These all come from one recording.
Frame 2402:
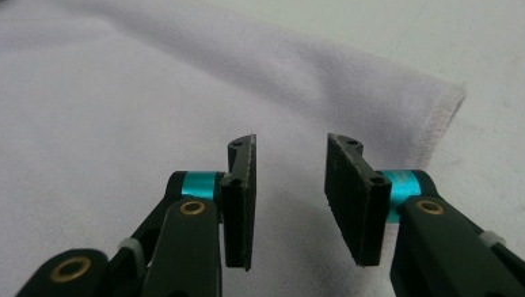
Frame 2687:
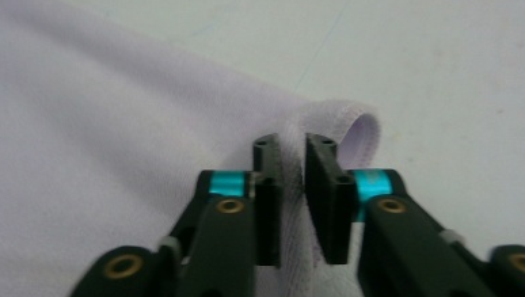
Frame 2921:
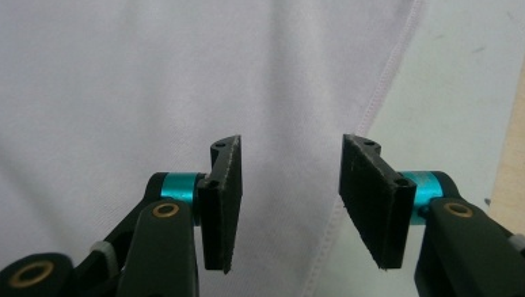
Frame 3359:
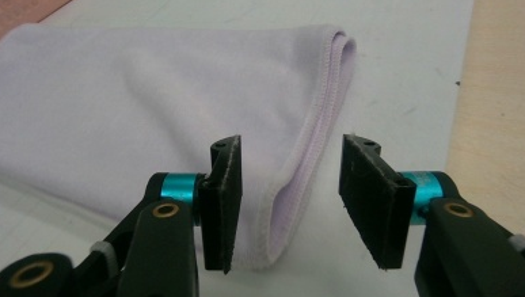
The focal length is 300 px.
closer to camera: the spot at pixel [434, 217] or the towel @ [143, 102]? the spot at pixel [434, 217]
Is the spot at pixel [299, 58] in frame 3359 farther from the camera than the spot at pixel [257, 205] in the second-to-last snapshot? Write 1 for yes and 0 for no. 1
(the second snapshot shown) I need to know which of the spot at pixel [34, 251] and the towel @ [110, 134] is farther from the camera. the towel @ [110, 134]
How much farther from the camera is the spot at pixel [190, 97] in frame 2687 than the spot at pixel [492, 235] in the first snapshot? 3.6 inches
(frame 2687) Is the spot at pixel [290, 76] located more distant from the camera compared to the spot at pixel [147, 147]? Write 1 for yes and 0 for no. 1
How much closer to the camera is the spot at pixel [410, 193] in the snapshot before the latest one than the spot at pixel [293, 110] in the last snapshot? 4.7 inches
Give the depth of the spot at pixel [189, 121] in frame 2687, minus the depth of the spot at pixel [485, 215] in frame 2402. 1.2 inches
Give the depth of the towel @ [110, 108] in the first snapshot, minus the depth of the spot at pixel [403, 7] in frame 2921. -1.2 inches
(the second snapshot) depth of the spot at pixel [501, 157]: 5.1 inches
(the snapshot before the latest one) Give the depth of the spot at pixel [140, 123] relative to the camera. 6.6 inches
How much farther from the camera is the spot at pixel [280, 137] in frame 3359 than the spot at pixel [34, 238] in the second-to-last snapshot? 1.7 inches
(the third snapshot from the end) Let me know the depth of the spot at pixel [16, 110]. 6.3 inches
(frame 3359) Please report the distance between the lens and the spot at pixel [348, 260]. 5.5 inches
